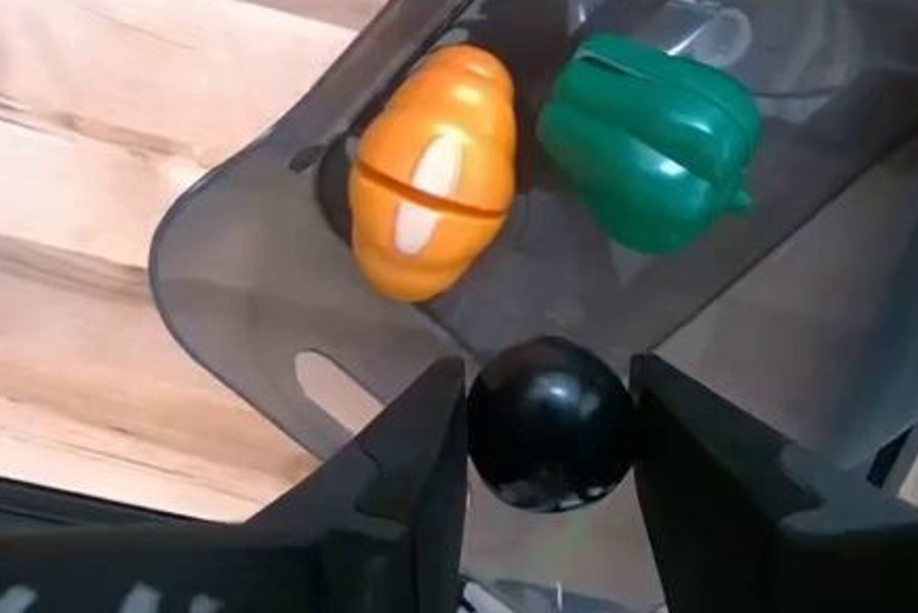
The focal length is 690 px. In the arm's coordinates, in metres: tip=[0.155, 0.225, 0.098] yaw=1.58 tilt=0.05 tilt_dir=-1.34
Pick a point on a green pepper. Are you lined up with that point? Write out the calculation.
Green pepper: at (649, 121)
Spot straight below the gripper: (558, 384)
Offset right in the image ~ 0.022 m
Offset up in the image ~ 0.031 m
Image right, in the arm's axes = (cos(yaw), sin(yaw)) = (cos(1.58), sin(1.58)) = (-0.009, 1.000)
Image up, in the arm's axes = (-sin(yaw), cos(yaw)) = (-1.000, -0.009)
Move = offset right * image right + offset up * image up = 0.022 * (-0.009, 1.000) + 0.031 * (-1.000, -0.009) = (-0.031, 0.022) m
Goal = tip + move = (0.155, 0.225) + (-0.031, 0.022) = (0.124, 0.247) m
Length of the move = sqrt((-0.031)**2 + 0.022**2) = 0.038 m
Lined up (within 0.02 m)? 0.038 >= 0.02, so no
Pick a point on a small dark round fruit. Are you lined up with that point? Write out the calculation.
Small dark round fruit: at (550, 401)
Spot straight below the gripper: (558, 384)
Offset right in the image ~ -0.003 m
Offset up in the image ~ 0.007 m, ignoring height (the point only appears below the landing spot because of the viewpoint)
Image right, in the arm's axes = (cos(yaw), sin(yaw)) = (cos(1.58), sin(1.58)) = (-0.009, 1.000)
Image up, in the arm's axes = (-sin(yaw), cos(yaw)) = (-1.000, -0.009)
Move = offset right * image right + offset up * image up = -0.003 * (-0.009, 1.000) + 0.007 * (-1.000, -0.009) = (-0.007, -0.003) m
Goal = tip + move = (0.155, 0.225) + (-0.007, -0.003) = (0.148, 0.222) m
Length of the move = sqrt((-0.007)**2 + (-0.003)**2) = 0.008 m
Lined up (within 0.02 m)? 0.008 < 0.02, so yes
